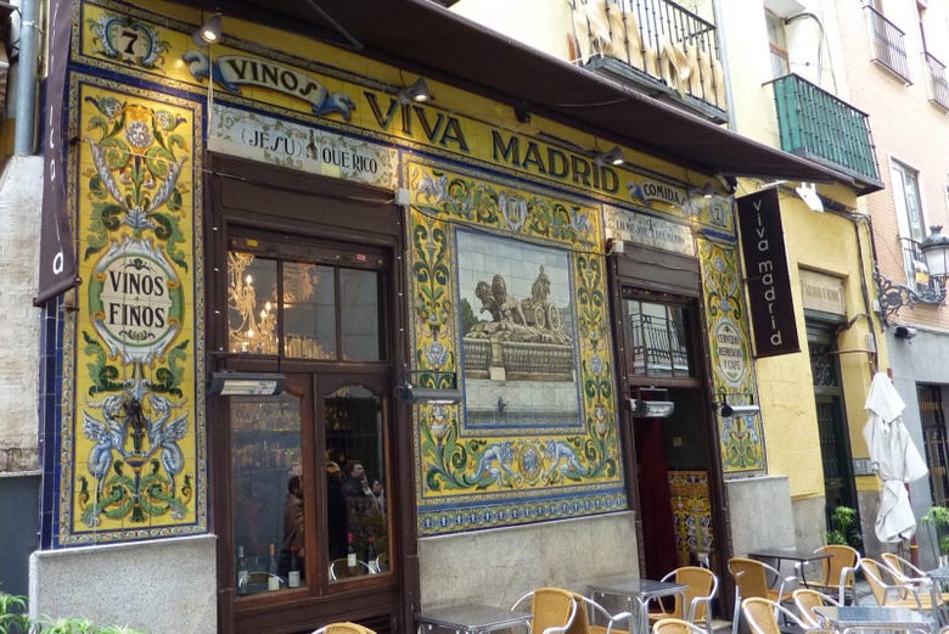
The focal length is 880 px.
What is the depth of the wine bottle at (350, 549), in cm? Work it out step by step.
Edge pixels: (350, 532), (350, 568)
Physical size ≈ 25.0 cm
Apparent size = 568 − 532 = 36 px
Distance from the camera = focal length × physical size ÷ apparent size = 880 × 25.0 ÷ 36 = 611.1 cm
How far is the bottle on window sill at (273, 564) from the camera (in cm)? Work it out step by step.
Edge pixels: (273, 544), (273, 591)
Physical size ≈ 31.2 cm
Apparent size = 591 − 544 = 47 px
Distance from the camera = focal length × physical size ÷ apparent size = 880 × 31.2 ÷ 47 = 584.2 cm
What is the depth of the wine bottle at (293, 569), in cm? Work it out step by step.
Edge pixels: (294, 551), (293, 587)
Physical size ≈ 24.4 cm
Apparent size = √((294 − 293)² + (587 − 551)²) = 36 px
Distance from the camera = focal length × physical size ÷ apparent size = 880 × 24.4 ÷ 36 = 596.4 cm
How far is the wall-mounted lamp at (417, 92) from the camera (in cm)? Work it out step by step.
Edge pixels: (397, 95), (432, 95)
Physical size ≈ 26.6 cm
Apparent size = 432 − 397 = 35 px
Distance from the camera = focal length × physical size ÷ apparent size = 880 × 26.6 ÷ 35 = 668.8 cm
